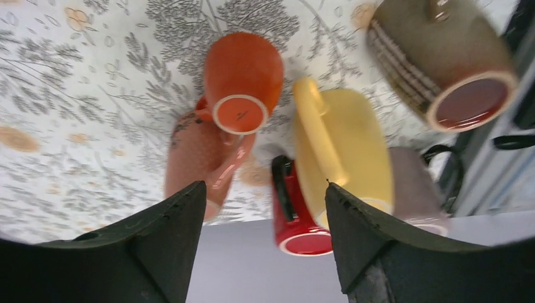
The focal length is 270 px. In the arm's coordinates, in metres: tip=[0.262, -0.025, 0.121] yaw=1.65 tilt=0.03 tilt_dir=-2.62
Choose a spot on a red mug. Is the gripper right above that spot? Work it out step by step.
Red mug: at (296, 214)
Going straight down, the gripper lands at: (266, 114)
Error right in the image ~ 0.030 m
Error up in the image ~ -0.118 m
Image right, in the arm's axes = (cos(yaw), sin(yaw)) = (cos(1.65), sin(1.65)) = (-0.079, 0.997)
Image up, in the arm's axes = (-sin(yaw), cos(yaw)) = (-0.997, -0.079)
Move = error right * image right + error up * image up = 0.030 * (-0.079, 0.997) + (-0.118) * (-0.997, -0.079) = (0.115, 0.039) m
Target = tip + move = (0.262, -0.025) + (0.115, 0.039) = (0.377, 0.014) m
Distance to move = sqrt(0.115**2 + 0.039**2) = 0.121 m
Lined up (within 0.02 m)? 0.121 >= 0.02, so no
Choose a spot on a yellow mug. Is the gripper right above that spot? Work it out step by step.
Yellow mug: at (344, 145)
Going straight down, the gripper lands at: (266, 114)
Error right in the image ~ 0.057 m
Error up in the image ~ -0.019 m
Image right, in the arm's axes = (cos(yaw), sin(yaw)) = (cos(1.65), sin(1.65)) = (-0.079, 0.997)
Image up, in the arm's axes = (-sin(yaw), cos(yaw)) = (-0.997, -0.079)
Move = error right * image right + error up * image up = 0.057 * (-0.079, 0.997) + (-0.019) * (-0.997, -0.079) = (0.014, 0.058) m
Target = tip + move = (0.262, -0.025) + (0.014, 0.058) = (0.276, 0.033) m
Distance to move = sqrt(0.014**2 + 0.058**2) = 0.060 m
Lined up (within 0.02 m)? 0.060 >= 0.02, so no
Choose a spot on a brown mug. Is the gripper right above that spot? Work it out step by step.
Brown mug: at (441, 63)
Going straight down, the gripper lands at: (266, 114)
Error right in the image ~ 0.089 m
Error up in the image ~ 0.053 m
Image right, in the arm's axes = (cos(yaw), sin(yaw)) = (cos(1.65), sin(1.65)) = (-0.079, 0.997)
Image up, in the arm's axes = (-sin(yaw), cos(yaw)) = (-0.997, -0.079)
Move = error right * image right + error up * image up = 0.089 * (-0.079, 0.997) + 0.053 * (-0.997, -0.079) = (-0.060, 0.085) m
Target = tip + move = (0.262, -0.025) + (-0.060, 0.085) = (0.202, 0.060) m
Distance to move = sqrt((-0.060)**2 + 0.085**2) = 0.104 m
Lined up (within 0.02 m)? 0.104 >= 0.02, so no
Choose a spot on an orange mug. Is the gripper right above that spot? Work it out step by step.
Orange mug: at (243, 79)
Going straight down, the gripper lands at: (266, 114)
Error right in the image ~ -0.015 m
Error up in the image ~ 0.024 m
Image right, in the arm's axes = (cos(yaw), sin(yaw)) = (cos(1.65), sin(1.65)) = (-0.079, 0.997)
Image up, in the arm's axes = (-sin(yaw), cos(yaw)) = (-0.997, -0.079)
Move = error right * image right + error up * image up = -0.015 * (-0.079, 0.997) + 0.024 * (-0.997, -0.079) = (-0.023, -0.017) m
Target = tip + move = (0.262, -0.025) + (-0.023, -0.017) = (0.239, -0.042) m
Distance to move = sqrt((-0.023)**2 + (-0.017)**2) = 0.029 m
Lined up (within 0.02 m)? 0.029 >= 0.02, so no
